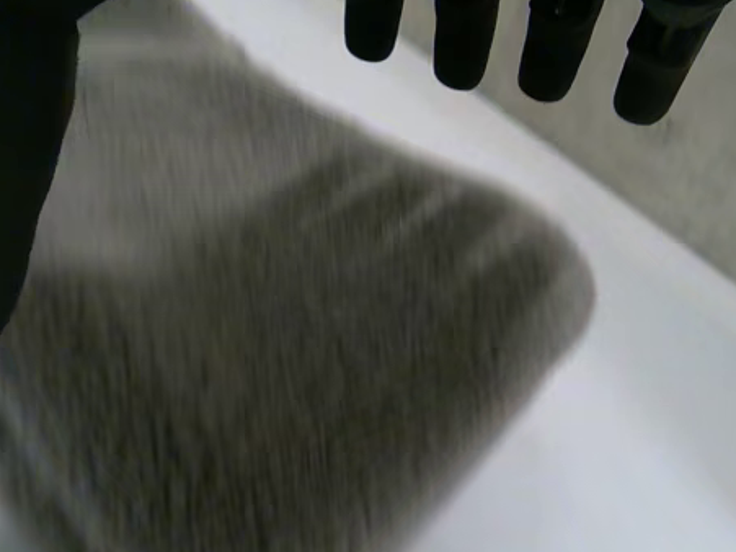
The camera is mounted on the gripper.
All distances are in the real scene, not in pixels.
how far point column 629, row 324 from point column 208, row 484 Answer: 292 mm
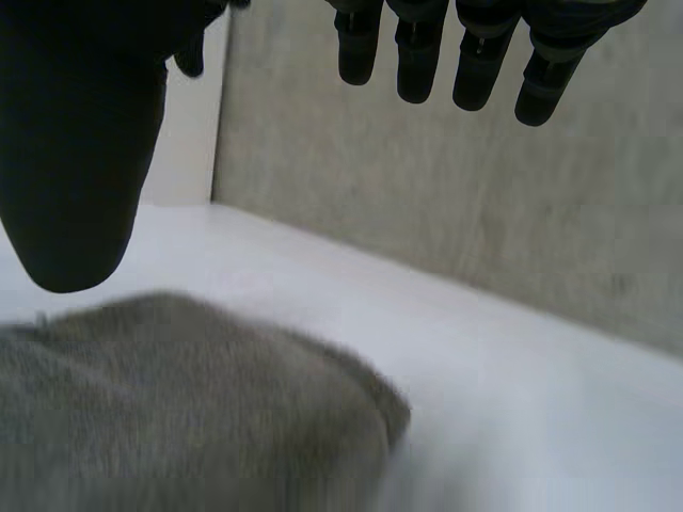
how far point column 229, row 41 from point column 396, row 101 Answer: 407 mm
